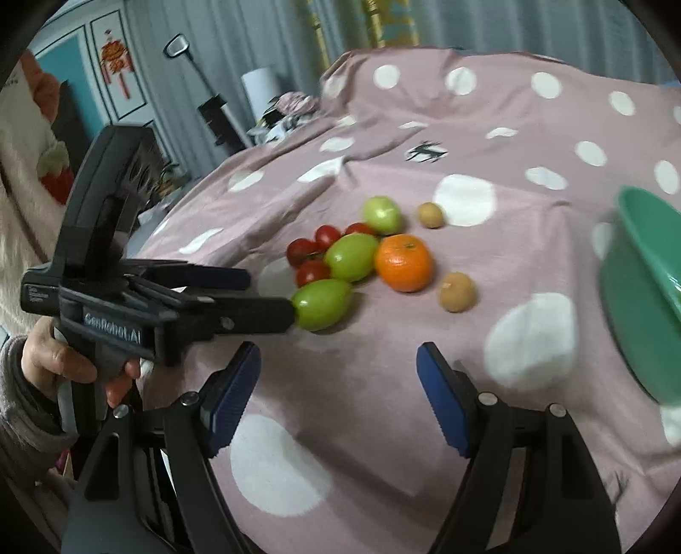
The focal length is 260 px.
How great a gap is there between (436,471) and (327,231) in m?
0.207

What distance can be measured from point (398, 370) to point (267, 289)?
0.440 ft

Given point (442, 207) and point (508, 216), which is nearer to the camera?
point (508, 216)

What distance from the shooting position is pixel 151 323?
0.072 metres

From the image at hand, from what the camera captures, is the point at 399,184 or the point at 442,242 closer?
the point at 442,242

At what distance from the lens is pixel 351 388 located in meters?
0.151

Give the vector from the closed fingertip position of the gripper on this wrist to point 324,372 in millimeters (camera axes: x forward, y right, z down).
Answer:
(35, -13, 26)

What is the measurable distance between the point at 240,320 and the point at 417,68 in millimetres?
656

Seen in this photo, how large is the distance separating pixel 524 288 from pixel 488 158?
0.907ft

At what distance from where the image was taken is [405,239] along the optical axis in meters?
0.187

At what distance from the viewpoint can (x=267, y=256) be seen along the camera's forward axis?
0.254 meters

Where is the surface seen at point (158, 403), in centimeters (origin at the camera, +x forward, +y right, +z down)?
(15.1, -14.6, 10.0)

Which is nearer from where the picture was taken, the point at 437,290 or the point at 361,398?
the point at 361,398

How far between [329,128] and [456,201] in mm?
447

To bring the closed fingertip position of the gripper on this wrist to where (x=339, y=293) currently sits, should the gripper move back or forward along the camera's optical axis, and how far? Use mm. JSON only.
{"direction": "forward", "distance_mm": 50}

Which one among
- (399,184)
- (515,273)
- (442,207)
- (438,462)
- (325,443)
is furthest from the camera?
(399,184)

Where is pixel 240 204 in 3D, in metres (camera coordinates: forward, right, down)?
(0.378, -0.161, -0.116)

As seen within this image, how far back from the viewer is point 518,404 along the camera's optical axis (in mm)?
103

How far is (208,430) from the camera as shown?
0.201 feet

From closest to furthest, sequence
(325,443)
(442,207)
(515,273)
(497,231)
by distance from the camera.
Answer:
1. (325,443)
2. (515,273)
3. (497,231)
4. (442,207)

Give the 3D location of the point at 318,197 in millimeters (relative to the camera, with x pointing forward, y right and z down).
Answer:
(305, -29, -97)

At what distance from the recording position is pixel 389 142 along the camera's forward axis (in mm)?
413

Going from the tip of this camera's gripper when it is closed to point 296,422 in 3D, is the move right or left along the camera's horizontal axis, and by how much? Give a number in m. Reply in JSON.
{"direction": "left", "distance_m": 0.029}

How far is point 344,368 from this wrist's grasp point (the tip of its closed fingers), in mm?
41

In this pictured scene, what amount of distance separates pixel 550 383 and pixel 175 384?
24.7 centimetres

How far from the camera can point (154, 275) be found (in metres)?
0.149

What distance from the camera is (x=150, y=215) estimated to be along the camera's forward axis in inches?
30.23
